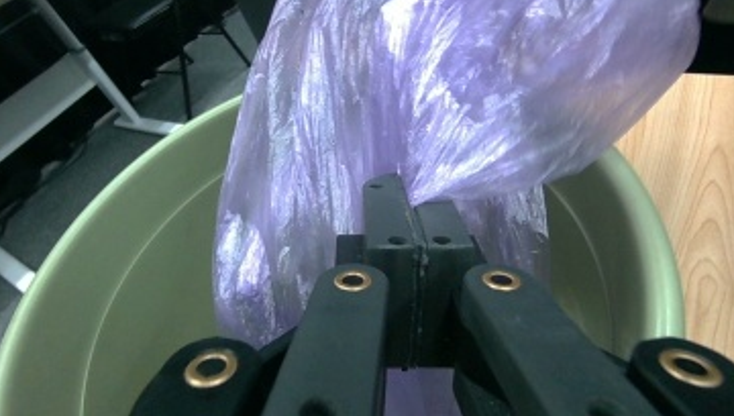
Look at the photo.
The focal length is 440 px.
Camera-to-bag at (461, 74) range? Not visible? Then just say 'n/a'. about 12.6 centimetres
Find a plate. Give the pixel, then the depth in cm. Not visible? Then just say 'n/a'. n/a
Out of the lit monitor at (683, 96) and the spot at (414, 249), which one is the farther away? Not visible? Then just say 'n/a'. n/a
